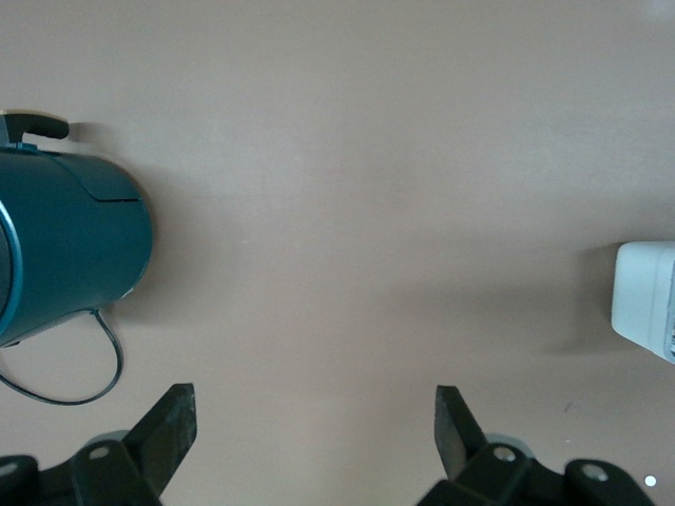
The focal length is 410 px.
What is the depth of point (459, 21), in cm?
56.7
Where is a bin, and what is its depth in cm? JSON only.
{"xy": [645, 300], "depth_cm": 53.5}
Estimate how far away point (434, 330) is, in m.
0.632
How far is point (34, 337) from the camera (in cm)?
65.1
